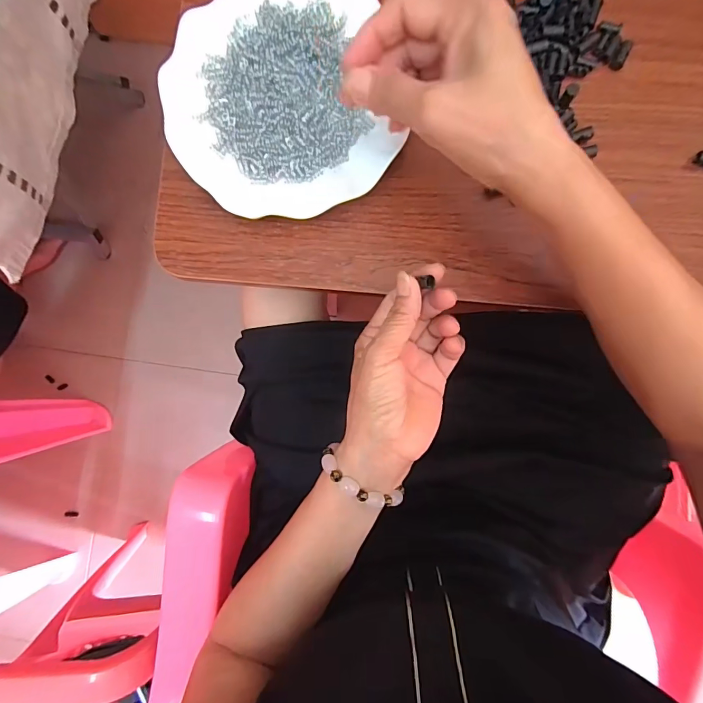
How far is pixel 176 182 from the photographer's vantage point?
0.324 meters

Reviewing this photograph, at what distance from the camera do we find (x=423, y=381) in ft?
1.002

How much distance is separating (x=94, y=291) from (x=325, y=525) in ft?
2.584

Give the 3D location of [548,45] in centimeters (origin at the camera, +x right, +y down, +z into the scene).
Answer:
(14.7, -22.9, 31.2)

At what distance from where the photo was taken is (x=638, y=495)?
1.330 feet

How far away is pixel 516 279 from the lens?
0.314m

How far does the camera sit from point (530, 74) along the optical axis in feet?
0.678

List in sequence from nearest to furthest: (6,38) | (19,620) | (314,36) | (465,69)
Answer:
(465,69) < (314,36) < (6,38) < (19,620)

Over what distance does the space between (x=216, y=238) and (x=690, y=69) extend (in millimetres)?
394

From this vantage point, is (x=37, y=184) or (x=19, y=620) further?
(x=19, y=620)

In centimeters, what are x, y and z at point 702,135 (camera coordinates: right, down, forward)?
(27.1, -16.6, 32.3)

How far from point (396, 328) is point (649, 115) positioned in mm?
271

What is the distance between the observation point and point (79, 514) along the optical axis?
808 millimetres

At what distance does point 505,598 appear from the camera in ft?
1.023

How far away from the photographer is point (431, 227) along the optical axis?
1.050 ft

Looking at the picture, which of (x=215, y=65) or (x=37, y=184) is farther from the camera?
(x=37, y=184)

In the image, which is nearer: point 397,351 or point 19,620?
point 397,351

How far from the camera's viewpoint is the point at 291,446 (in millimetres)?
393

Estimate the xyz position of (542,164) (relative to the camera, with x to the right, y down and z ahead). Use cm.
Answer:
(9.7, -9.4, 21.0)

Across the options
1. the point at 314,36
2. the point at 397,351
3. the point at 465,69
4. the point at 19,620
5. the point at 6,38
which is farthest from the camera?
the point at 19,620

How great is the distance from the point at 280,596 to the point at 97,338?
747 millimetres

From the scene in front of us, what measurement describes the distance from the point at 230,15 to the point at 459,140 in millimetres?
231

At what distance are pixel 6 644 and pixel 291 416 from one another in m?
0.761
